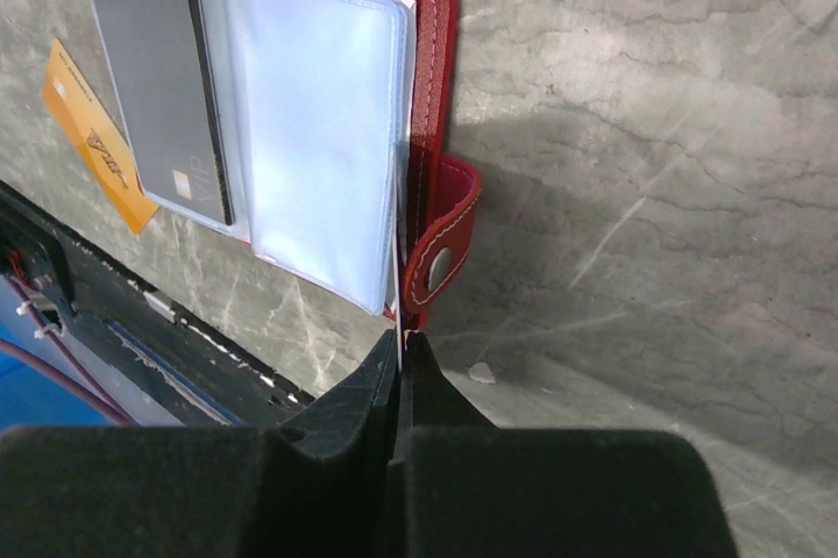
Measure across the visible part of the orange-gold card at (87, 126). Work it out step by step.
Actual size: about 8.6 cm
Edge pixels: (47, 65), (149, 219)
Size in the image = sqrt((149 - 47)^2 + (219 - 65)^2) = 185 px
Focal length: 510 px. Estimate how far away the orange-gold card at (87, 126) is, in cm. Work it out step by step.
Distance from the camera = focal length * actual size / size in the image = 510 * 8.6 / 185 = 23.7 cm
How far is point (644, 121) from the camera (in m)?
0.10
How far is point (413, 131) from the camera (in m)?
0.13
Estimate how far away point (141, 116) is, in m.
0.19
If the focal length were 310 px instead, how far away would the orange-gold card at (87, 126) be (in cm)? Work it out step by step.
Distance from the camera = focal length * actual size / size in the image = 310 * 8.6 / 185 = 14.4 cm
